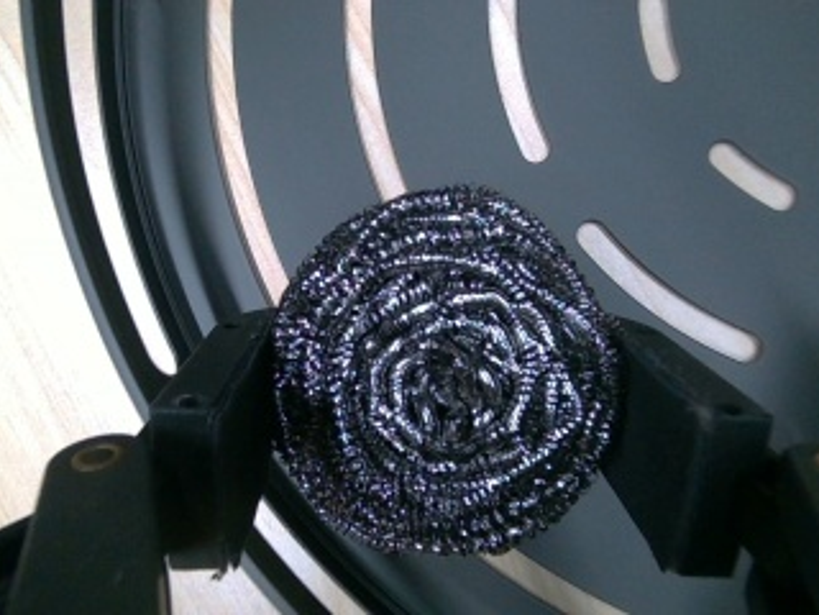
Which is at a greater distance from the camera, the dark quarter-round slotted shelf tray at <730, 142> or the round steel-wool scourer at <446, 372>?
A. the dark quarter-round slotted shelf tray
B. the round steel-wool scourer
A
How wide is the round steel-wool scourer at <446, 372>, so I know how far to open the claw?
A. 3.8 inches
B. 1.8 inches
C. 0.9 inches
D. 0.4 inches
B
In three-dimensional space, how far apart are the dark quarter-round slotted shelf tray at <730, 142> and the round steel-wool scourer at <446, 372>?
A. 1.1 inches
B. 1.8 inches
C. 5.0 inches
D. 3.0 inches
C
